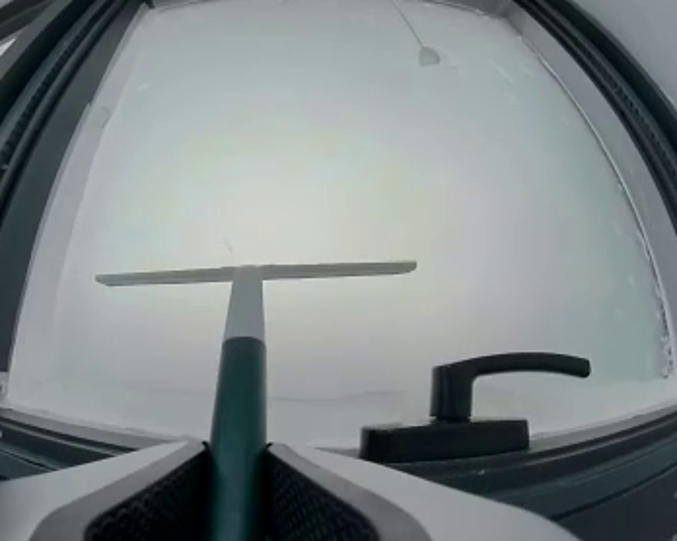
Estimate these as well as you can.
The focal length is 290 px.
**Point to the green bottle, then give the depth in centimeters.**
no green bottle visible

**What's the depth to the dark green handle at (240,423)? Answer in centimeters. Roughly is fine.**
about 9 centimetres

